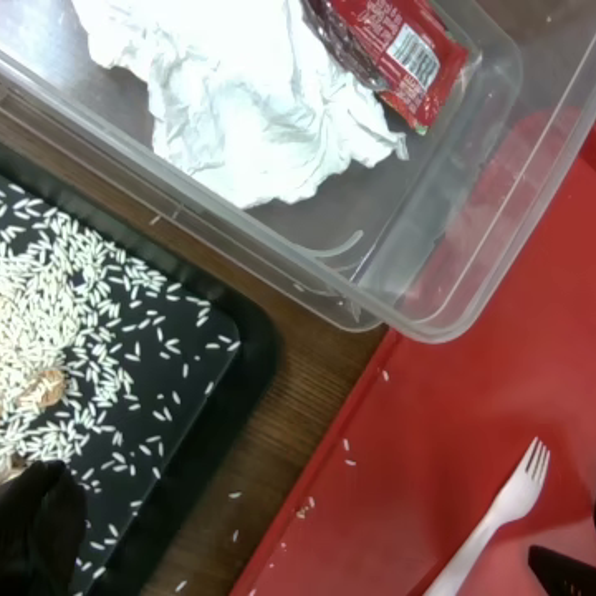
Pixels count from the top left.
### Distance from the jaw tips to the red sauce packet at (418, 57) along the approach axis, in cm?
22.7

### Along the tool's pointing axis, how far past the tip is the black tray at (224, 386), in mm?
148

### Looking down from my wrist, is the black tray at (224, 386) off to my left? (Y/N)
Y

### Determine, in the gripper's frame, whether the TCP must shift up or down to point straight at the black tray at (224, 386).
down

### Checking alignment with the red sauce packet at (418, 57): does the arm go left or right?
right

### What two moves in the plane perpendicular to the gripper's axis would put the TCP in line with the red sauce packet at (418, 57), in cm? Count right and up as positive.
(4.0, 6.3)

